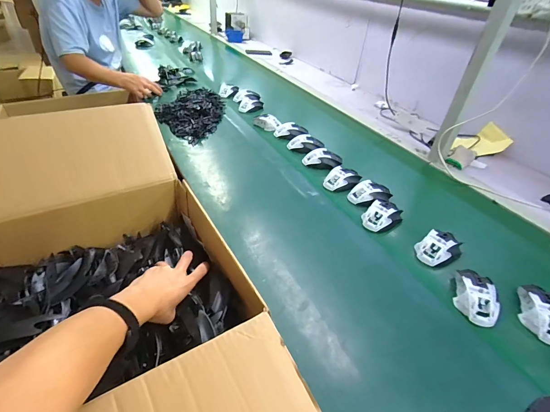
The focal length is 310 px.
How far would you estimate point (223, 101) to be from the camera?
3.987 ft

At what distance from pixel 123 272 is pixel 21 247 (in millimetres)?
189

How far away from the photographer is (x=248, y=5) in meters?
2.167

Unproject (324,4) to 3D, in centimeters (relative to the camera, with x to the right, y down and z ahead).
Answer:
(26.3, -107.6, 165.7)

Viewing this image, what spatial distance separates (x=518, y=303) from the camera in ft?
1.854

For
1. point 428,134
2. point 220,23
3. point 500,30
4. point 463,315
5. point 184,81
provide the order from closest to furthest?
point 463,315, point 500,30, point 428,134, point 184,81, point 220,23

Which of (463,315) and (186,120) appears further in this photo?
(186,120)

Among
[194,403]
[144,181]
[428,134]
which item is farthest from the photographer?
[428,134]

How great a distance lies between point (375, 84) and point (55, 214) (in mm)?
1324

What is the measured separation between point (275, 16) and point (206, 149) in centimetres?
151.4

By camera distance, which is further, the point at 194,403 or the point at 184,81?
the point at 184,81

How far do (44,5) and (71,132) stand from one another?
113.8 centimetres

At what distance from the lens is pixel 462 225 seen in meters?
0.884

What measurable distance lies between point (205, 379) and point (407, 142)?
989mm

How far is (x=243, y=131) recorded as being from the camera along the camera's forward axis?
1044 millimetres

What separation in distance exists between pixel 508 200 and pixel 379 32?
0.885 metres

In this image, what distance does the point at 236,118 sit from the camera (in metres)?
1.111

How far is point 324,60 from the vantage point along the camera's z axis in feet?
5.721

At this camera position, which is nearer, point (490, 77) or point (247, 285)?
point (247, 285)

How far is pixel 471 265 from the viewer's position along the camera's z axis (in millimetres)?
900

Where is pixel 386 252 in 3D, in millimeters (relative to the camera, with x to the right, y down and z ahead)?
(227, 95, 638)

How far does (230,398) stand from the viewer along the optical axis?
331mm

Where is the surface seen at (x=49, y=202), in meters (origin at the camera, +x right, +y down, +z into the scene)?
(-0.422, -0.007, 0.566)
